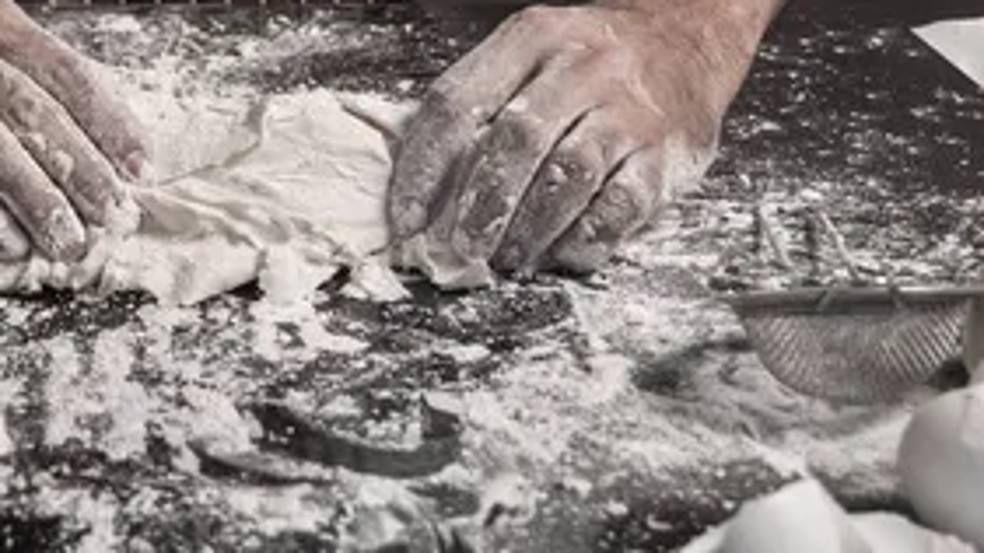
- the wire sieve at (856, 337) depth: 94.0 centimeters.
